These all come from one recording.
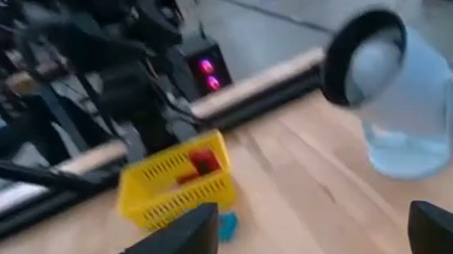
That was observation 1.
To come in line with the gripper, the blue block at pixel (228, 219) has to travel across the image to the right.
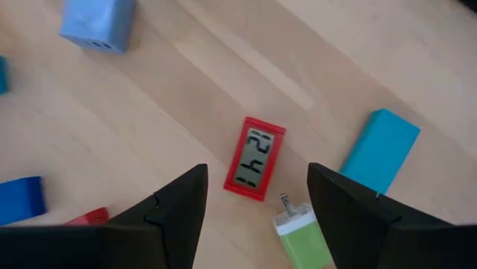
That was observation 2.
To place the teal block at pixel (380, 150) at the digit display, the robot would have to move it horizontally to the left in the image.
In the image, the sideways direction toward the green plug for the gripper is right.
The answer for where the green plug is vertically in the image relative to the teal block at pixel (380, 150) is down.
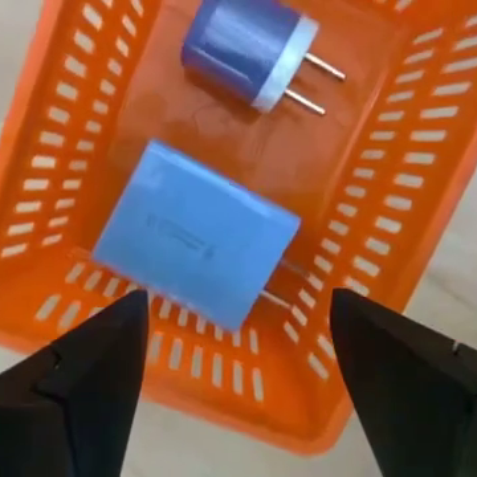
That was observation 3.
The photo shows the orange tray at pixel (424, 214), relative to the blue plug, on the right.
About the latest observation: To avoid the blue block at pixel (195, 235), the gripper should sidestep right.
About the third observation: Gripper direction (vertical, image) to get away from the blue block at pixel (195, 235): down.
